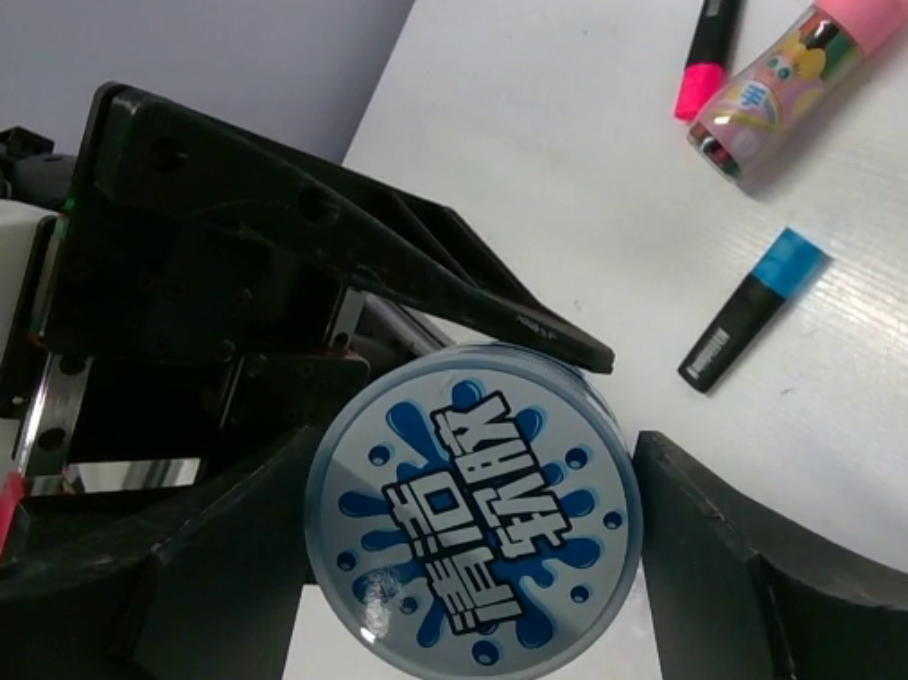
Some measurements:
Prompt: If I drew a straight line from the pink-capped tube at column 745, row 122 to the pink highlighter at column 709, row 56, how long would it be?
Response: I'd say 0.08 m.

Prompt: Which is nearer in depth, the blue highlighter at column 794, row 261 or the pink highlighter at column 709, row 56?
Response: Looks like the blue highlighter.

Prompt: is the blue highlighter at column 794, row 261 thinner than 0.011 m across
Return a boolean.
Response: False

